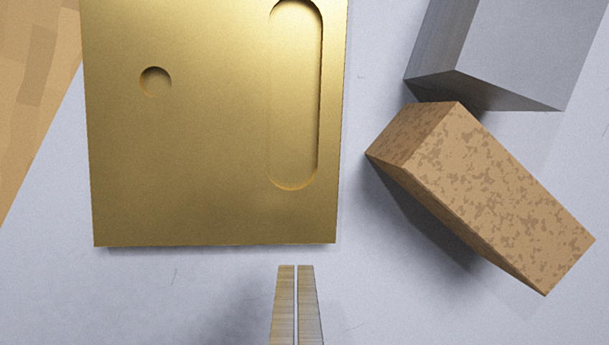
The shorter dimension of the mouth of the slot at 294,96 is 2.5 cm.
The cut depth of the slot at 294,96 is 0.6 cm.
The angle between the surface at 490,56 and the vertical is 90 degrees.
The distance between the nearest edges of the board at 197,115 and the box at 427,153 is 1.5 cm.
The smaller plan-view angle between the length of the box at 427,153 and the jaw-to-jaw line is 40 degrees.
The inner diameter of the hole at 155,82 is 1.4 cm.
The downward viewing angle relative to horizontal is 78 degrees.
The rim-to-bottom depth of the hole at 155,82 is 0.6 cm.
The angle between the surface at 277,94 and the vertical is 90 degrees.
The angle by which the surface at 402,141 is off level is 90 degrees.
